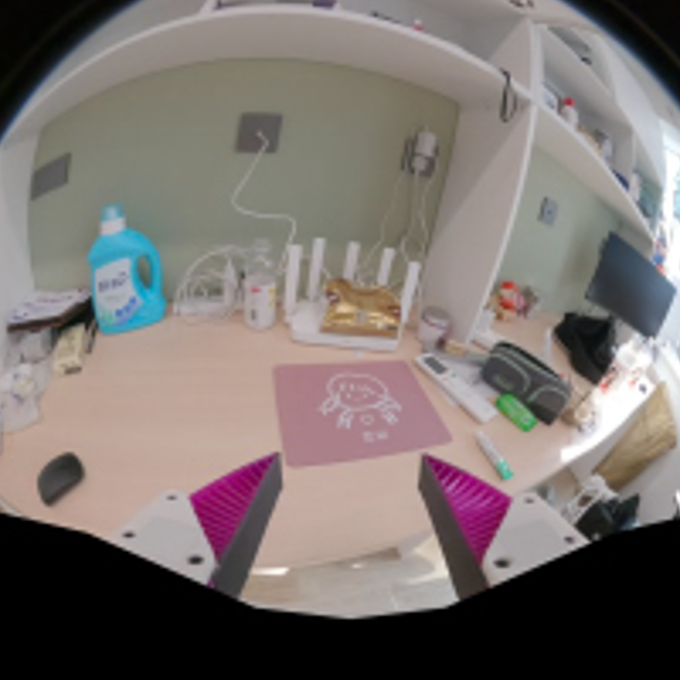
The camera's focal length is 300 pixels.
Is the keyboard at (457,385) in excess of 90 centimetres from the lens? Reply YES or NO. NO
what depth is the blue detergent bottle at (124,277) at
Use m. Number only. 0.471
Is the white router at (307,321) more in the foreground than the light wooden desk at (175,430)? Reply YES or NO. NO
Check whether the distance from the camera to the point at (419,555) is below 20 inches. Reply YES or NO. NO
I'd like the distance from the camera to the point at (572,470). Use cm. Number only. 126.2
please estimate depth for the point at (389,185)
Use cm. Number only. 63.7
